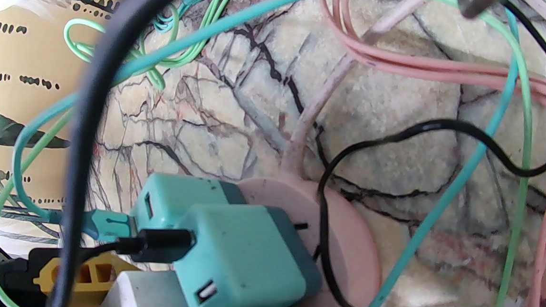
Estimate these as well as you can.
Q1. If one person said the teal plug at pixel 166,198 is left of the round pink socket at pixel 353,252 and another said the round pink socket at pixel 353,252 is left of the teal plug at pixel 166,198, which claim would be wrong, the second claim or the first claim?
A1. The second claim

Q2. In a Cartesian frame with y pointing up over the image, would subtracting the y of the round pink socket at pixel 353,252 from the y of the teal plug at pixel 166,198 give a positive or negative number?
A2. Positive

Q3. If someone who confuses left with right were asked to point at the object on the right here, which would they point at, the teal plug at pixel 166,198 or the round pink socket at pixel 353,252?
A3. The teal plug

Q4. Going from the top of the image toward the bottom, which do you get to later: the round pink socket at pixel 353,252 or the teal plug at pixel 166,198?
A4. The round pink socket

